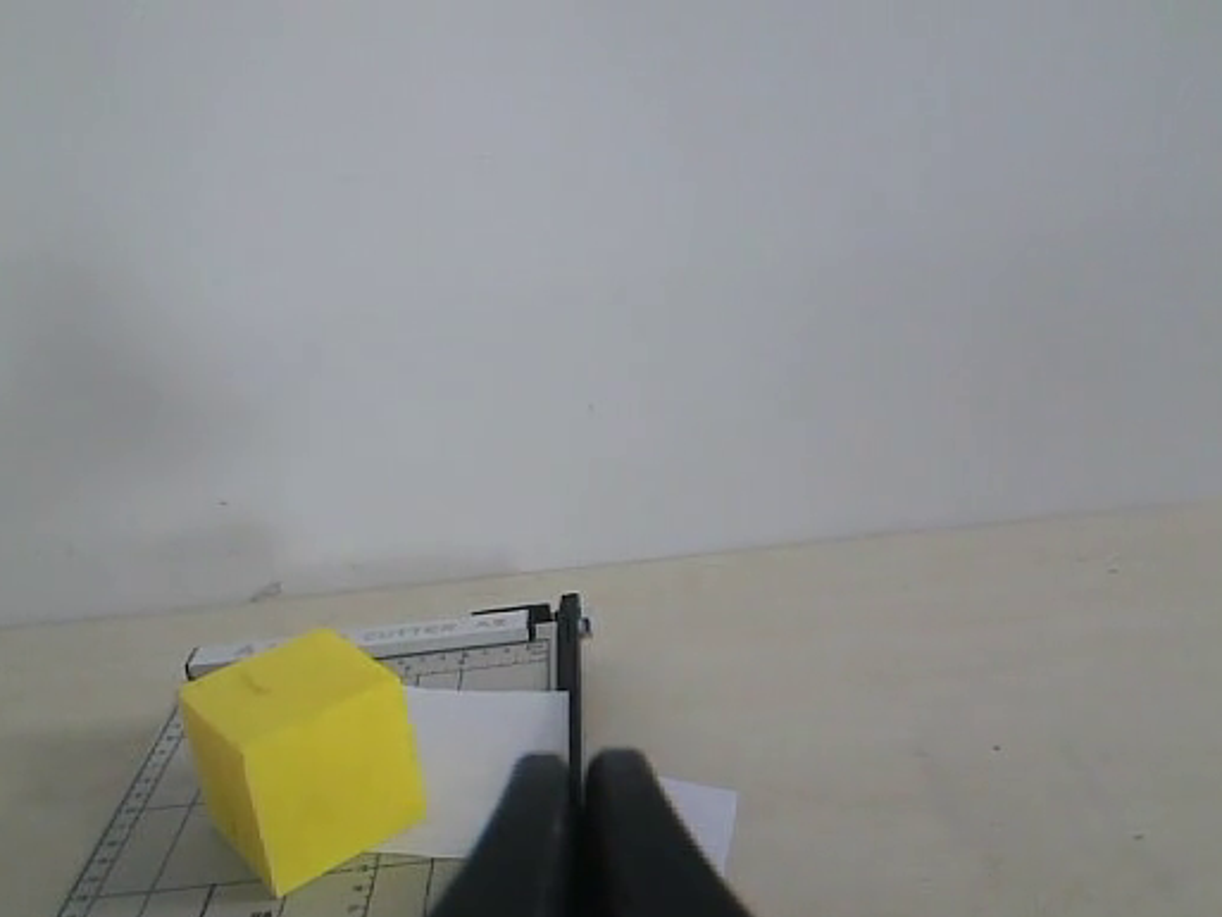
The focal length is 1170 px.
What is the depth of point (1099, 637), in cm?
57.0
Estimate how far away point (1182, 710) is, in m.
0.508
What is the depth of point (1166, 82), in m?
0.592
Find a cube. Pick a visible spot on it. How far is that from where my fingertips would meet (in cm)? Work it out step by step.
Where the fingertips would meet: pixel (579, 833), depth: about 12.0 cm
Cube: pixel (298, 737), depth: about 39.6 cm
Ahead = object depth - fingertip depth = 39.6 - 12.0 = 27.6 cm
Right of the fingertips: about -9.6 cm
Down from the fingertips: about 4.1 cm
Straight-line distance = sqrt(ahead^2 + right^2 + down^2) = sqrt(27.6^2 + (-9.6)^2 + 4.1^2) = 29.5 cm
